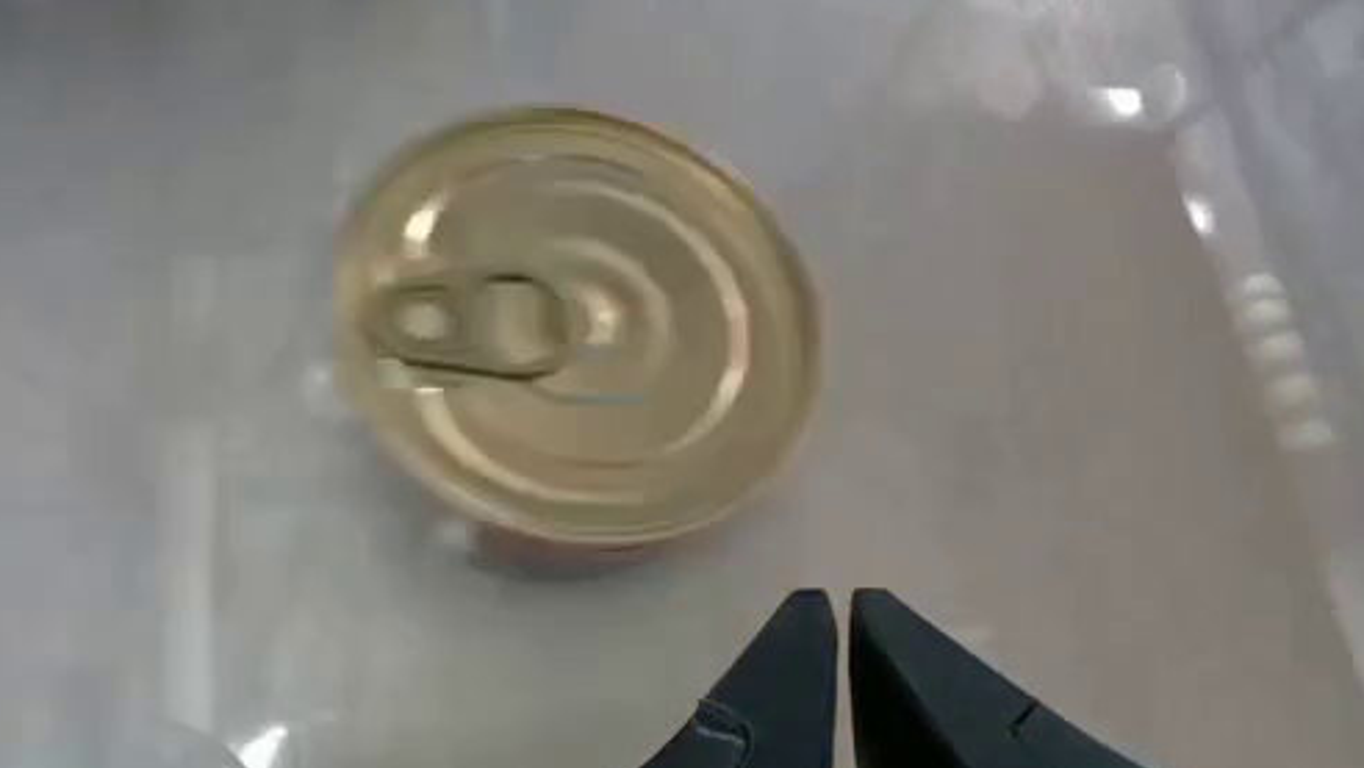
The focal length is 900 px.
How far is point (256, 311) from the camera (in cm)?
17.8
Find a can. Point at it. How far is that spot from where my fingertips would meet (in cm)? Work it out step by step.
Where the fingertips would meet: at (862, 641), depth ≈ 10.9 cm
Can: at (583, 317), depth ≈ 15.2 cm
Ahead = object depth - fingertip depth = 15.2 - 10.9 = 4.3 cm
Right of the fingertips ≈ -4.3 cm
Down from the fingertips ≈ -4.7 cm
Total distance = sqrt(ahead^2 + right^2 + down^2) = sqrt(4.3^2 + (-4.3)^2 + (-4.7)^2) = 7.7 cm
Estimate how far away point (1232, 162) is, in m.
0.307
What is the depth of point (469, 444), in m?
0.137
